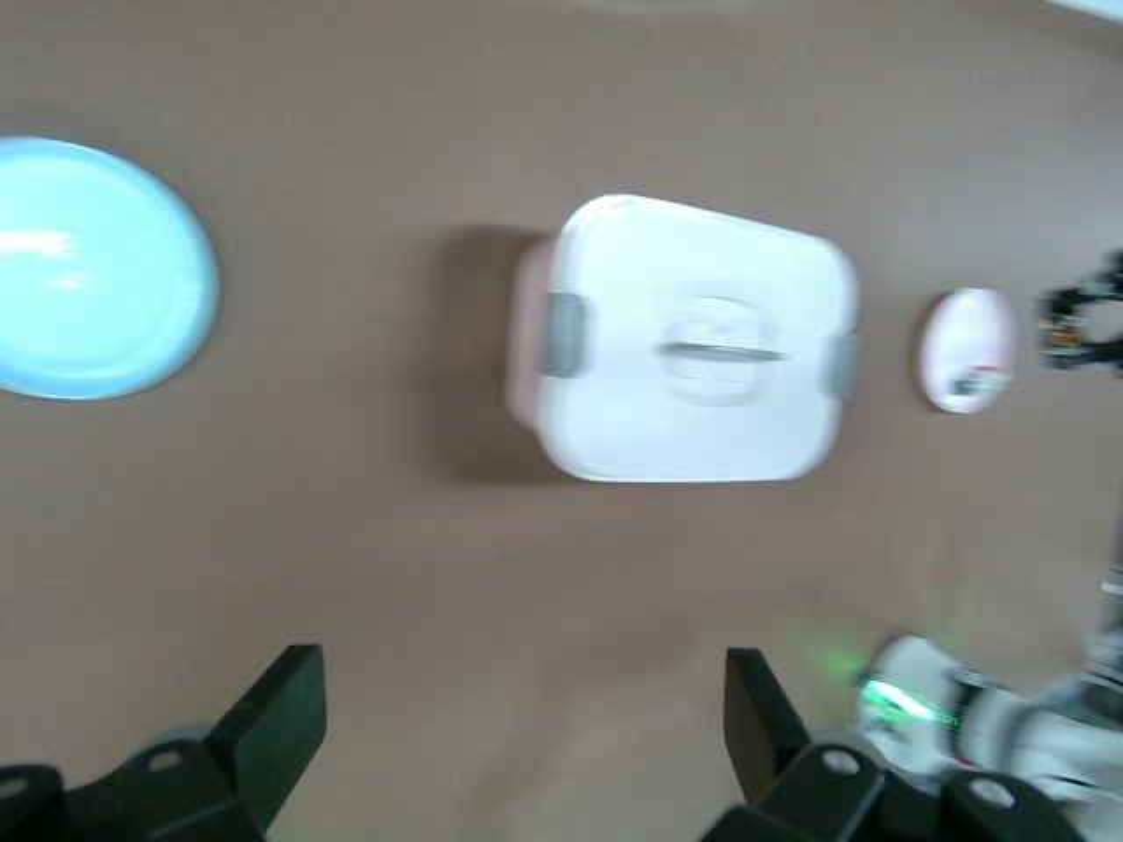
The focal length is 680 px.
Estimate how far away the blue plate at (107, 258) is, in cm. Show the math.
Real span: about 17.8 cm
Edges: (108, 155), (108, 395)
Span in pixels = 395 - 155 = 240 px
Distance from the camera = focal length * real span / span in pixels = 680 * 17.8 / 240 = 50.4 cm
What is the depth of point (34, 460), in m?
0.519
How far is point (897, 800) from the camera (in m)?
0.102
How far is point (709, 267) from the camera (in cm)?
60.2
